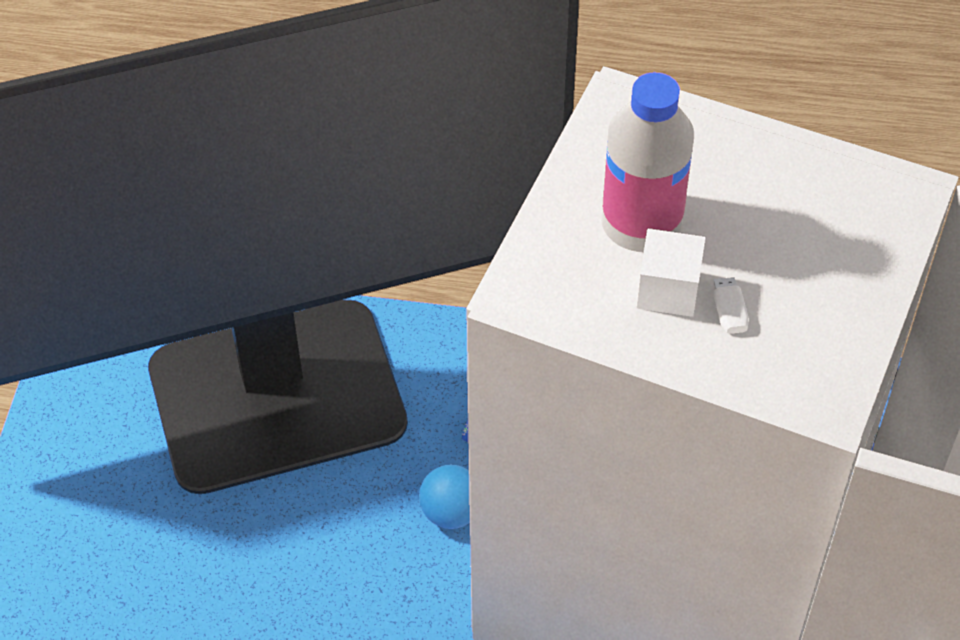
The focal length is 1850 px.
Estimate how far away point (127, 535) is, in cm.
165.5
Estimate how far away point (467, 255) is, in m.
1.650
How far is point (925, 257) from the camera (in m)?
1.237
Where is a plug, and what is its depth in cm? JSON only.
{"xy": [730, 305], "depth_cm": 120.2}
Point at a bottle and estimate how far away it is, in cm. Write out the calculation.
Location: (647, 163)
Opposite edges: (606, 158), (690, 166)
Size in pixels = √((690 − 606)² + (166 − 158)²) = 84 px
Physical size ≈ 5.4 cm
Distance = focal length × physical size / size in pixels = 1850 × 5.4 / 84 = 118.9 cm
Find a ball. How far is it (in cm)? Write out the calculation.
Location: (446, 496)
Opposite edges: (444, 465), (444, 527)
Size in pixels = 527 − 465 = 62 px
Physical size ≈ 5.4 cm
Distance = focal length × physical size / size in pixels = 1850 × 5.4 / 62 = 161.1 cm
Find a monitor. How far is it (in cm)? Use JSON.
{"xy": [270, 211], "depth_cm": 152.0}
